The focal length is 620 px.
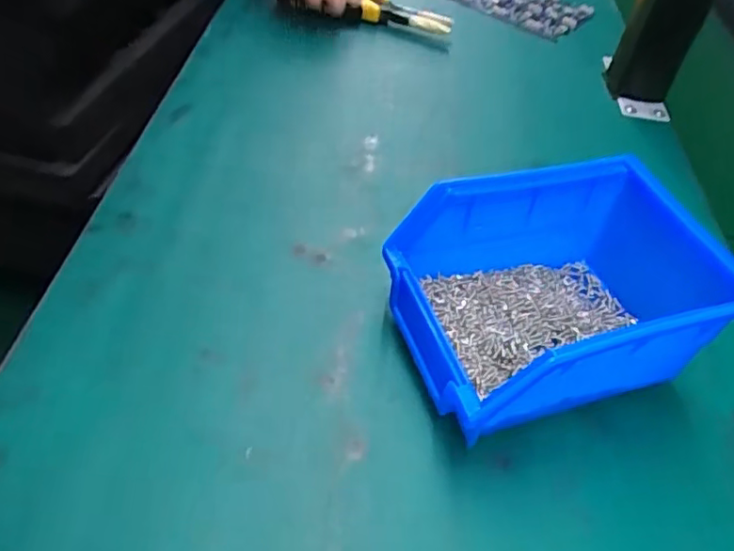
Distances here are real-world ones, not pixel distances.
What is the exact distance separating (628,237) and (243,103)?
28.3 cm

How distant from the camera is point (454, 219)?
308mm

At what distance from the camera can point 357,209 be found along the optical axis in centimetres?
38.3

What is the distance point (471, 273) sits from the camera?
0.34 meters

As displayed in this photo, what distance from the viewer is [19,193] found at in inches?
18.80

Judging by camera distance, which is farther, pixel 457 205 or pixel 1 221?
pixel 1 221

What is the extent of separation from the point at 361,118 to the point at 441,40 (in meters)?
0.15

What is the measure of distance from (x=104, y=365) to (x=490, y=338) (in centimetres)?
18.8

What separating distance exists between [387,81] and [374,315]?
9.85 inches

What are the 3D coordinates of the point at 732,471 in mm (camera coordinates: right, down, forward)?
(172, 92, 288)

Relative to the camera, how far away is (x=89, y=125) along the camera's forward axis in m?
0.46

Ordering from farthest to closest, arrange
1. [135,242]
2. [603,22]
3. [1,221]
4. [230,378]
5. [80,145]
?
[603,22]
[1,221]
[80,145]
[135,242]
[230,378]

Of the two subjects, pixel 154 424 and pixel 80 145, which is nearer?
pixel 154 424

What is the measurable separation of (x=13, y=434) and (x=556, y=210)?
0.909ft

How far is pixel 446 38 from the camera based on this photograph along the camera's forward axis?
0.55 m

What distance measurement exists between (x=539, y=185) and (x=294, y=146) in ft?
0.60

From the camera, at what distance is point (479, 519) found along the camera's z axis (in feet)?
0.85

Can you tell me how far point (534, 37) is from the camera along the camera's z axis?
0.59m

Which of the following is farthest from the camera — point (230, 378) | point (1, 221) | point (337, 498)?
point (1, 221)

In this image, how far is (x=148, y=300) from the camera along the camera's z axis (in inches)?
13.12

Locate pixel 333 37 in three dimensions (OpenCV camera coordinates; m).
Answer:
(-0.029, -0.205, 0.529)

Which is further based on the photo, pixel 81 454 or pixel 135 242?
pixel 135 242

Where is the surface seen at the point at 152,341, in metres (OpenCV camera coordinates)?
(-0.107, 0.033, 0.314)
